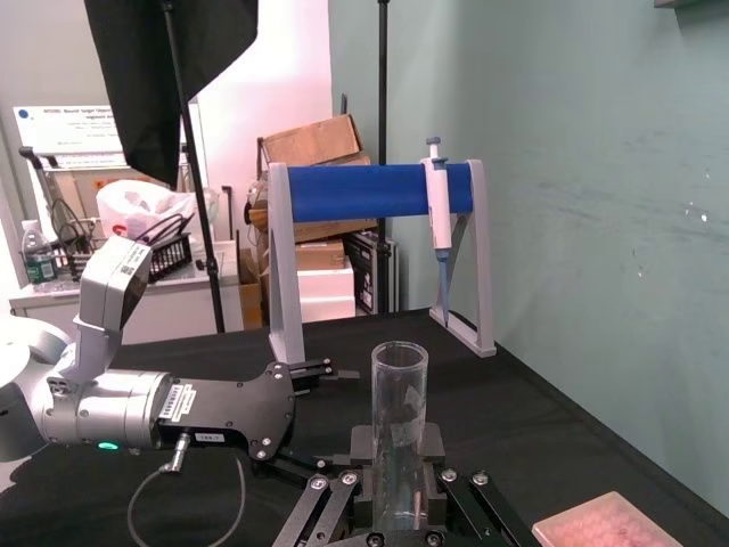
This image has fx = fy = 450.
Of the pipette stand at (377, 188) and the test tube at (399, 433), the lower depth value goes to the test tube.
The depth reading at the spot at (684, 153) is 668 mm.
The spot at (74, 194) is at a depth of 1581 mm.
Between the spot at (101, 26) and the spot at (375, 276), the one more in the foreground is the spot at (101, 26).
